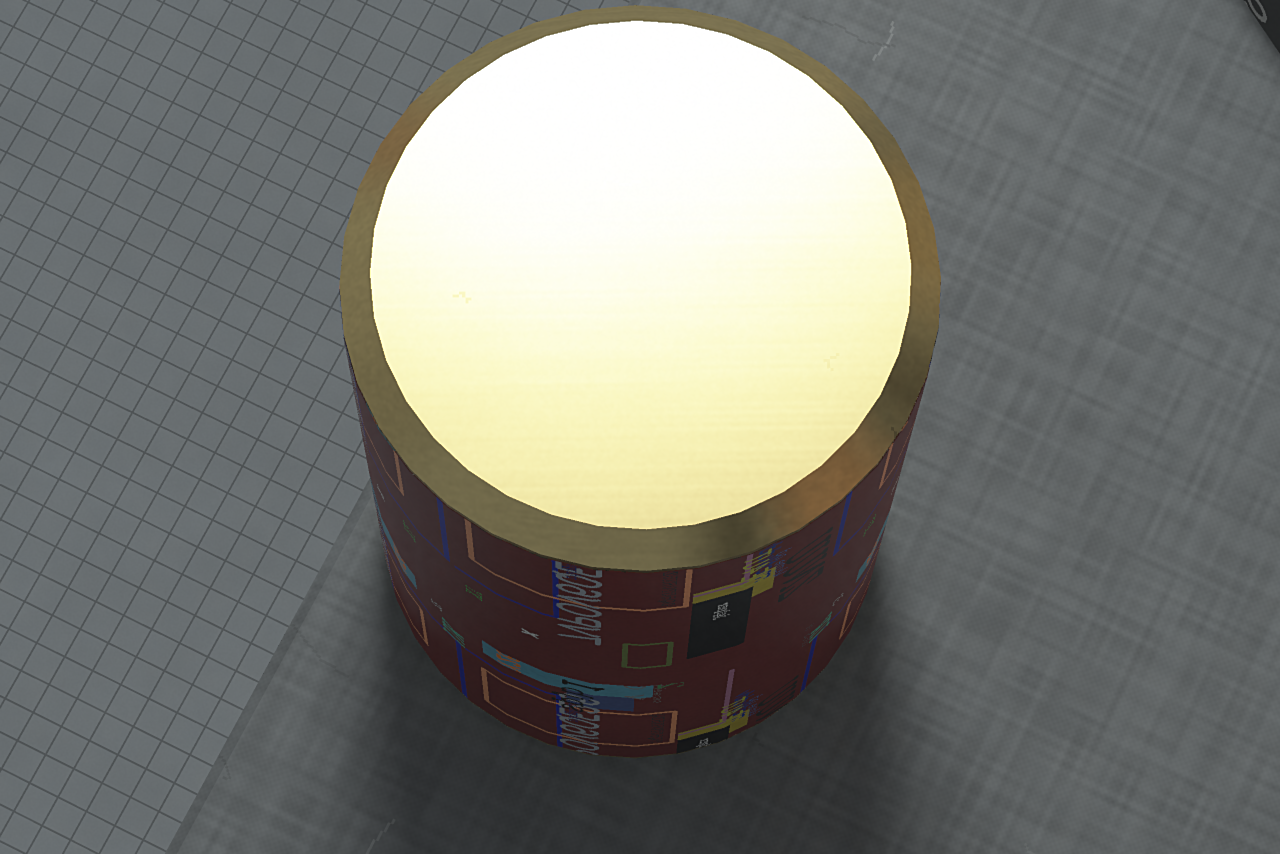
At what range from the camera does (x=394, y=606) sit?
1.789ft

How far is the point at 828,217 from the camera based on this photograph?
447 mm

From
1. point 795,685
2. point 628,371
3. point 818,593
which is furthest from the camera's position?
point 795,685

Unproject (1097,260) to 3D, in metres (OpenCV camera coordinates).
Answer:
(0.071, -0.026, 0.564)

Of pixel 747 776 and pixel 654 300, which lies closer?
pixel 654 300

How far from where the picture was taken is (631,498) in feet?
1.430

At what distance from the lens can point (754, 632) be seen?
1.571ft

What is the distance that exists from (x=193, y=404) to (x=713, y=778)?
31.56 inches

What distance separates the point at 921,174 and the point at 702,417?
5.47 inches

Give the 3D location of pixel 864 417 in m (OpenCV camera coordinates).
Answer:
(0.027, -0.001, 0.440)

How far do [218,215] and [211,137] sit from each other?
0.031 metres

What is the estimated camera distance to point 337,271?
1.335 metres

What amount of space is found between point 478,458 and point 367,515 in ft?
0.376

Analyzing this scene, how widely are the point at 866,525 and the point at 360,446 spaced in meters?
0.853

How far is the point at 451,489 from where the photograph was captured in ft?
1.439

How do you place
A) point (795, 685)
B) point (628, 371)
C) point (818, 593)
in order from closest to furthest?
point (628, 371) < point (818, 593) < point (795, 685)

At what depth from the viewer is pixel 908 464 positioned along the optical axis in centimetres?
55.3

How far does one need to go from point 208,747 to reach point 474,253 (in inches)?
33.67

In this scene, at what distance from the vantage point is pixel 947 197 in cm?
56.7

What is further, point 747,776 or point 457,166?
point 747,776

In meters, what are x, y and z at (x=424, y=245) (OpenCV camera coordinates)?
(-0.026, -0.022, 0.445)

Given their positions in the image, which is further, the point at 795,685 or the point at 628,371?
the point at 795,685

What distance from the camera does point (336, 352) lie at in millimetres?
1325
